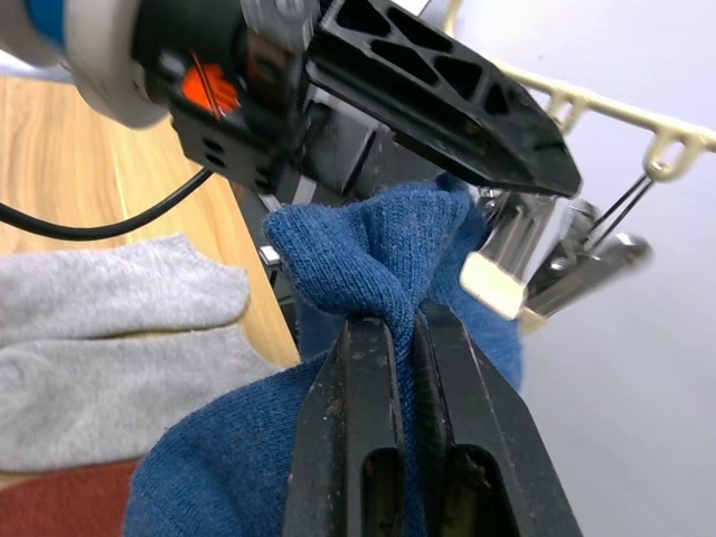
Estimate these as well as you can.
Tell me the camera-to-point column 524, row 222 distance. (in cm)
13.0 centimeters

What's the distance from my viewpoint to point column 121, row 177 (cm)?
40.3 centimeters

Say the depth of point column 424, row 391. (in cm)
7.4 centimeters

